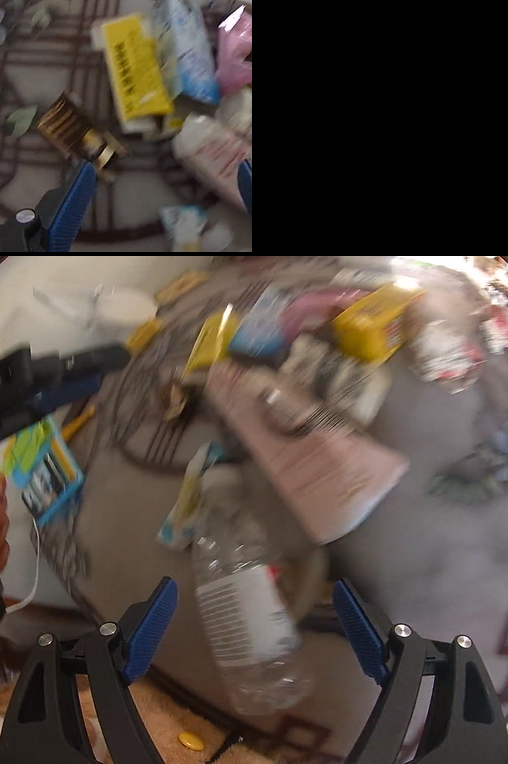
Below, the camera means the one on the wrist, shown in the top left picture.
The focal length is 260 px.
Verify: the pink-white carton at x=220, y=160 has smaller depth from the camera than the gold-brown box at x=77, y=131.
yes

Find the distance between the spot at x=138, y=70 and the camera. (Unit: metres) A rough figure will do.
I'd estimate 0.22 metres.

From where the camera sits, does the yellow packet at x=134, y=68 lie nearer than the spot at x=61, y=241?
no

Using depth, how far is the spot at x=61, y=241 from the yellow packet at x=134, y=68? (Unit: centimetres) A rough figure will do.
I get 17 centimetres.

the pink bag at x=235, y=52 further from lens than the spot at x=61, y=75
no

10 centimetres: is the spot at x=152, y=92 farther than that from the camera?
yes

